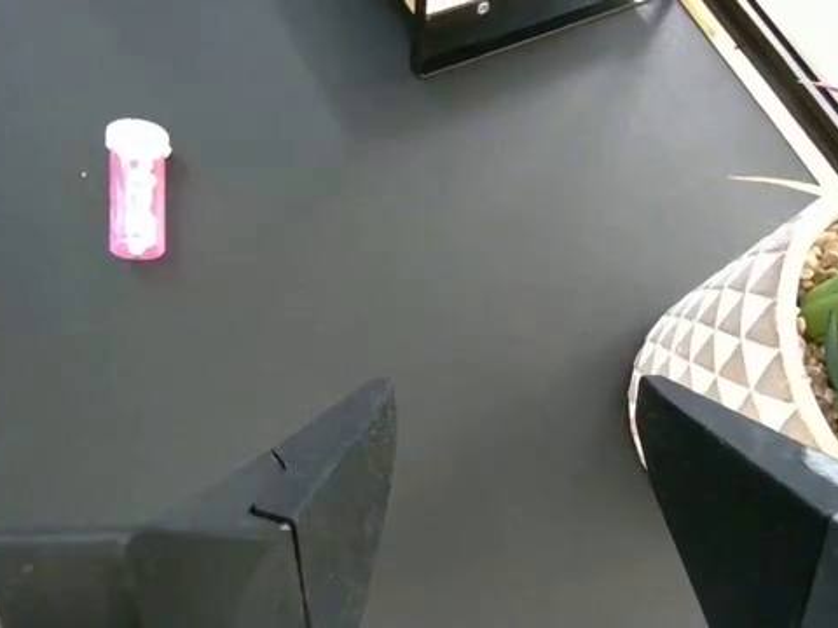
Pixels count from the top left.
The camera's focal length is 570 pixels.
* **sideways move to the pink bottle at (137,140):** left: 17.3 centimeters
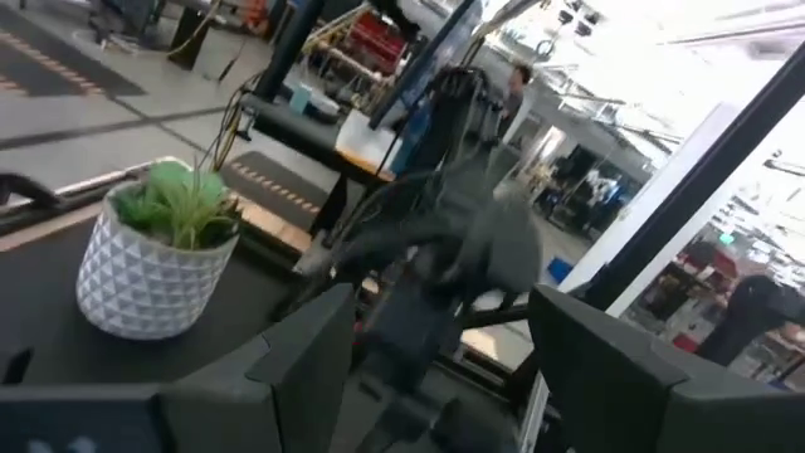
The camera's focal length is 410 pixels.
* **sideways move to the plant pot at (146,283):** left: 26.1 centimeters
